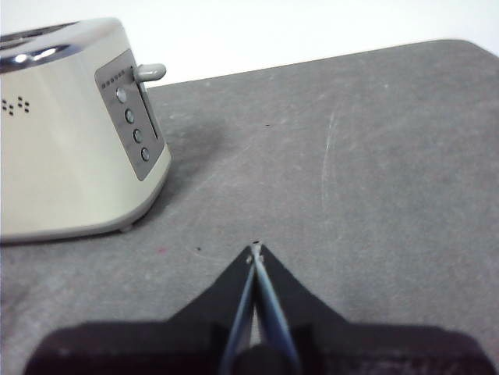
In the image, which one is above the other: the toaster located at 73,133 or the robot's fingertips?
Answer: In the image, the toaster located at 73,133 is above the robot's fingertips.
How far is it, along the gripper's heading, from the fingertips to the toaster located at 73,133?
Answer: The toaster located at 73,133 is 18.1 cm ahead.
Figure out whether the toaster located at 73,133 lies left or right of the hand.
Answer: I'm going with left.
